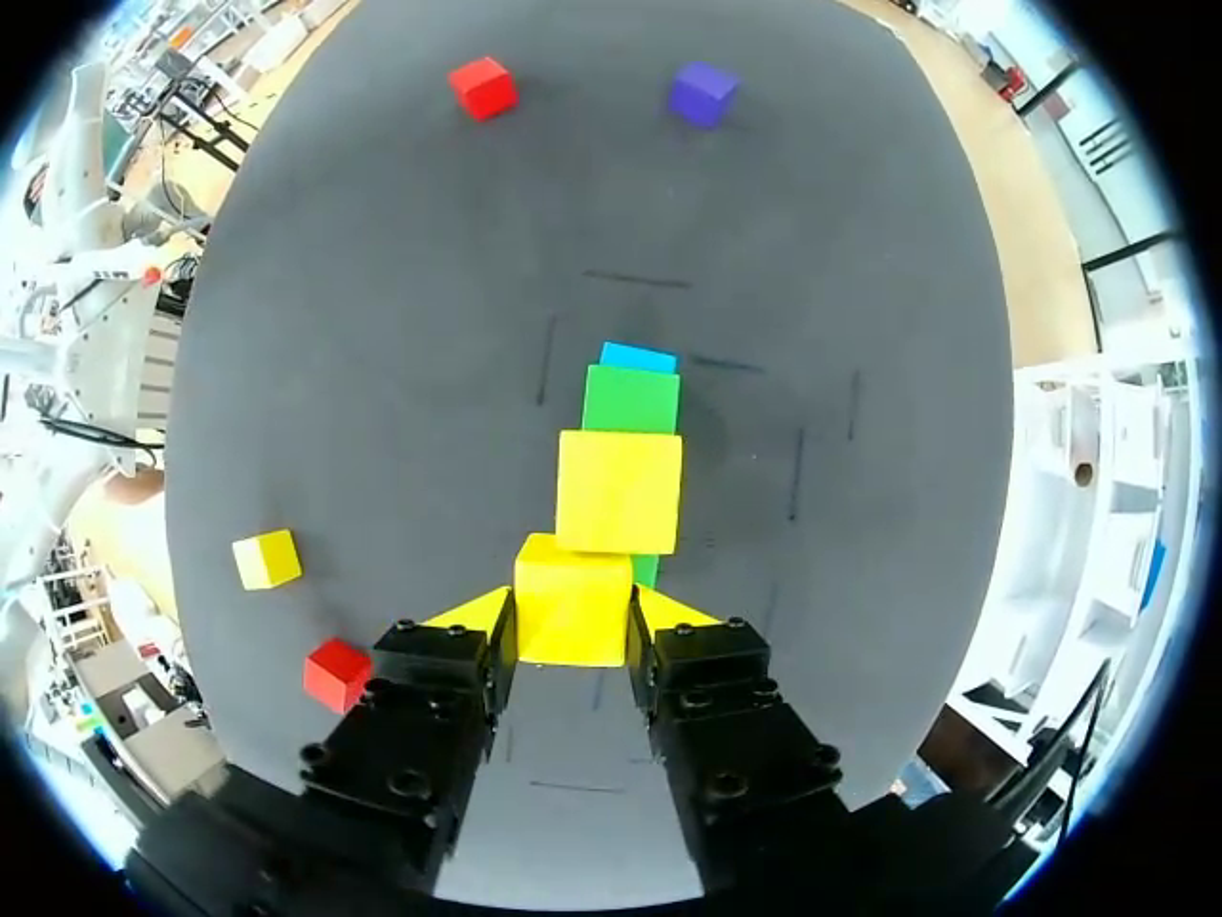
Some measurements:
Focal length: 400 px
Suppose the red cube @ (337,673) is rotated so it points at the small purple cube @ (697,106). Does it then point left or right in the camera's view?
right
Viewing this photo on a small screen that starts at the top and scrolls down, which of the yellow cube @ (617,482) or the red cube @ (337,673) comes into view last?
the red cube
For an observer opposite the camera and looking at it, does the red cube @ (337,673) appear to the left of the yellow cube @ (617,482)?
no
